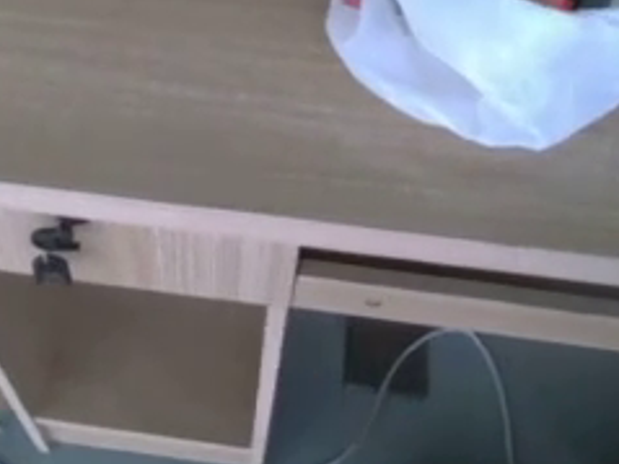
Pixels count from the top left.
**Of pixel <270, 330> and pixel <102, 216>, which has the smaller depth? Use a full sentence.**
Of pixel <102, 216> and pixel <270, 330>, the one nearer the lens is pixel <102, 216>.

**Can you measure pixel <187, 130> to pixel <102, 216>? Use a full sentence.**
The distance of pixel <187, 130> from pixel <102, 216> is about 2.8 inches.

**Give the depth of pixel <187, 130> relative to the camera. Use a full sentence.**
The camera sees pixel <187, 130> at a depth of 20.1 inches.

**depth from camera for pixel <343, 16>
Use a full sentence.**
The camera sees pixel <343, 16> at a depth of 20.8 inches.

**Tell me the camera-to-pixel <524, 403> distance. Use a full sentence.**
The z-distance from the camera to pixel <524, 403> is 47.9 inches.

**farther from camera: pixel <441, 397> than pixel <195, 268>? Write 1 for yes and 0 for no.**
1

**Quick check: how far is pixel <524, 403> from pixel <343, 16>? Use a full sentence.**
Pixel <343, 16> lies at a distance from pixel <524, 403> of about 32.3 inches.

